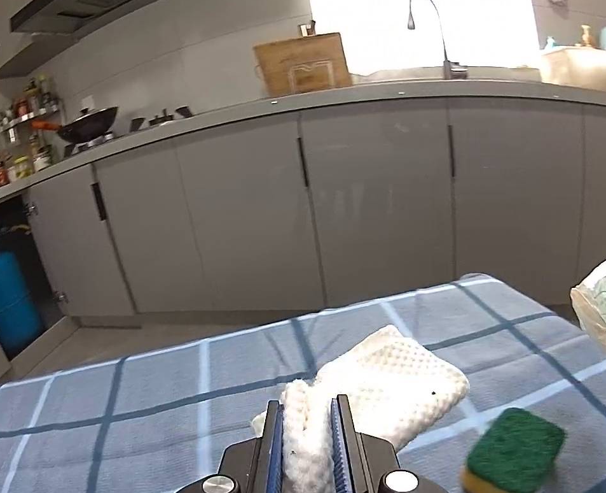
1. What's nearer the camera in this picture, the white dimpled paper towel at column 397, row 397 or pixel column 563, row 210?
white dimpled paper towel at column 397, row 397
2. What's nearer the camera in this picture, pixel column 137, row 232 or the blue checked tablecloth at column 53, row 467?
blue checked tablecloth at column 53, row 467
3. What's nearer the camera in this picture, pixel column 201, row 66 or pixel column 385, row 205?
pixel column 385, row 205
4. What's nearer the camera in this picture, pixel column 562, row 232 or pixel column 201, row 322?
pixel column 562, row 232
5. What's the range from the camera to pixel column 58, row 281, in millimetres? Roughly is fine.
1589
6. In three-dimensional space, how far apart are pixel column 385, row 205 and the blue checked tablecloth at column 53, row 467, in millimetres? Roughly is fine.
1051
7. So how far is the white dimpled paper towel at column 397, row 397 from pixel column 58, row 281, in millimetres? Roughly is fine.
1870
8. What is the distance between pixel column 201, row 322 and pixel column 562, row 232, measured point to point, in millimetres? Roughly is fine.
1321
